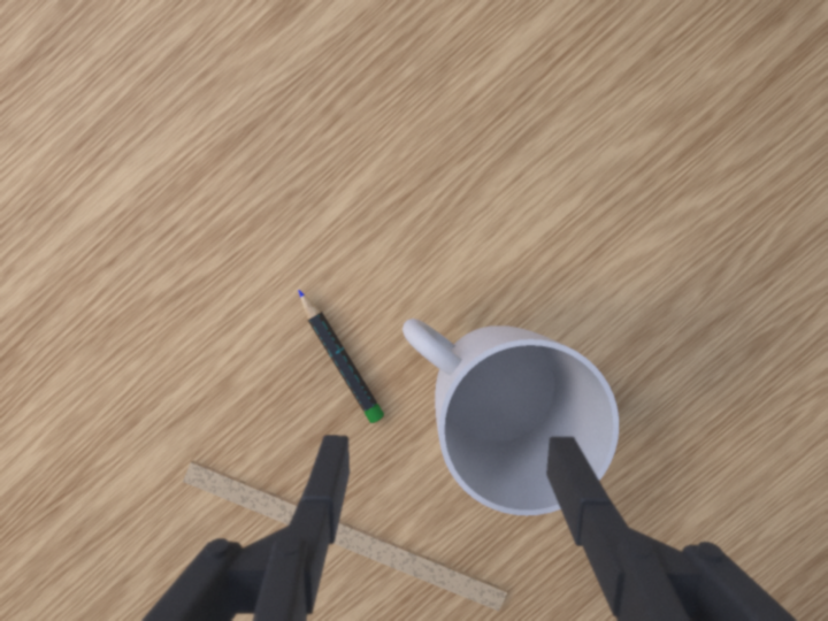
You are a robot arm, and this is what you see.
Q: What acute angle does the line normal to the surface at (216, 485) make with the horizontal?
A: 90 deg
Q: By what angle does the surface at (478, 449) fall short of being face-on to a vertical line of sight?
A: 85 deg
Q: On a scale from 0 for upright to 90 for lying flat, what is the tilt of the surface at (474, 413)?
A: 90 deg
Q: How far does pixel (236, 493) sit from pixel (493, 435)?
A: 16.0 centimeters
